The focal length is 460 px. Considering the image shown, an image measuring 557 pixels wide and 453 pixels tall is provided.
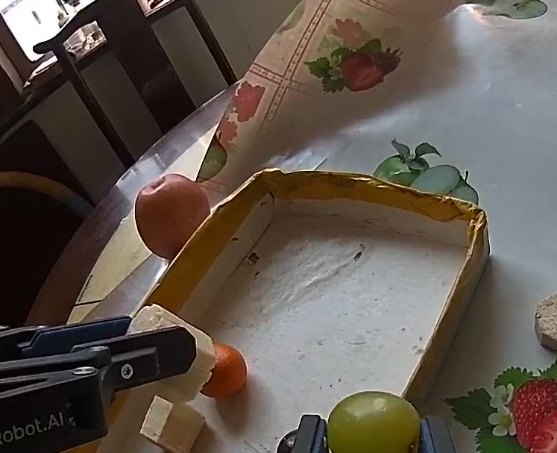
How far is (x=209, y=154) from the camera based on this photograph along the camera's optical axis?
45.7cm

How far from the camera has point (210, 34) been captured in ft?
3.960

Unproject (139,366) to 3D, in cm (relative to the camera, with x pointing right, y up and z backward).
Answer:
(-5.2, -4.7, -15.5)

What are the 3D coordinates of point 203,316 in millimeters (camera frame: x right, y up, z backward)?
(-58, -66, -339)

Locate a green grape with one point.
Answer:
(374, 433)

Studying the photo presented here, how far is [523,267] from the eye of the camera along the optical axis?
0.838ft

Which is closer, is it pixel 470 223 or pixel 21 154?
pixel 470 223

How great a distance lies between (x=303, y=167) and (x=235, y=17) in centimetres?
102.4

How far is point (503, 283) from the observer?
0.837 ft

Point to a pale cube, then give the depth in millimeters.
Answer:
(173, 426), 251 millimeters

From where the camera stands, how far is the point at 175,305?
12.72 inches

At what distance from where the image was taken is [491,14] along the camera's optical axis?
0.403m

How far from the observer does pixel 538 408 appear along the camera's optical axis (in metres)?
0.194

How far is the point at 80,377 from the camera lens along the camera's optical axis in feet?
0.351

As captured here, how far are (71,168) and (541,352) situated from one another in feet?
4.283

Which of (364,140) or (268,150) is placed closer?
(364,140)

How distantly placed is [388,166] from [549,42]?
0.666 feet

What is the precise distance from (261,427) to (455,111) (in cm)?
28.6

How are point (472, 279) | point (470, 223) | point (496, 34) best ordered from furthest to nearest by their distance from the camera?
point (496, 34) → point (470, 223) → point (472, 279)
